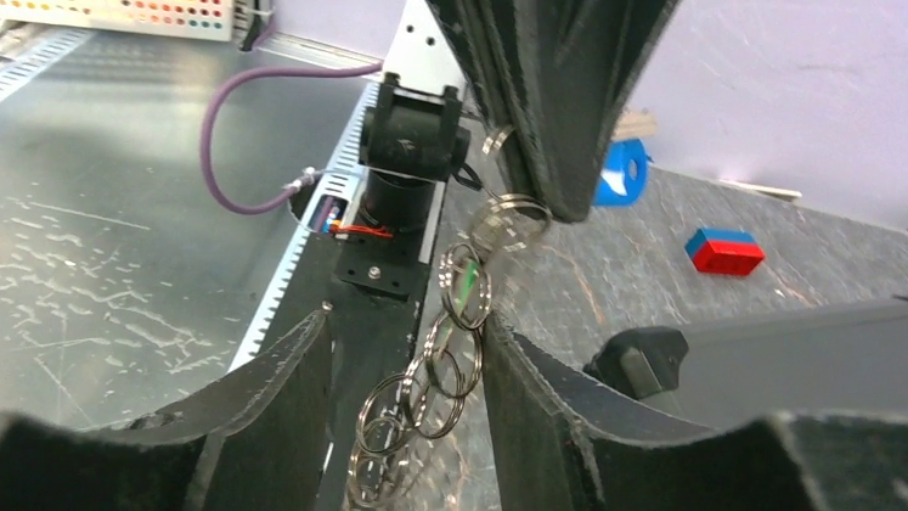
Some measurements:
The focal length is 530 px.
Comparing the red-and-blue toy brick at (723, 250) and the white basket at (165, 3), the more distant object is the white basket.
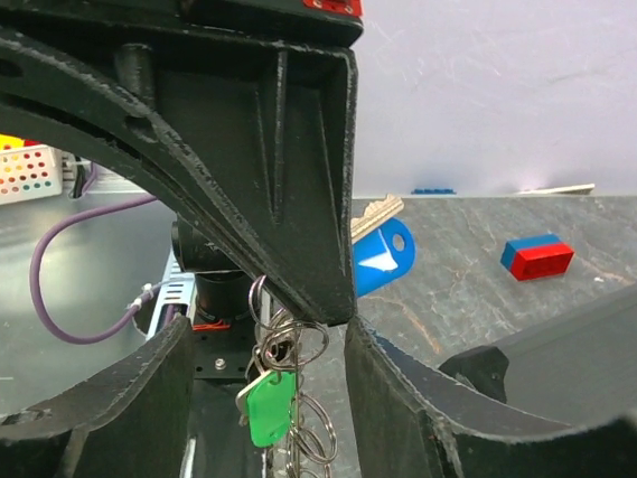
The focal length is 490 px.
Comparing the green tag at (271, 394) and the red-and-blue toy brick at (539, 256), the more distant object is the red-and-blue toy brick.
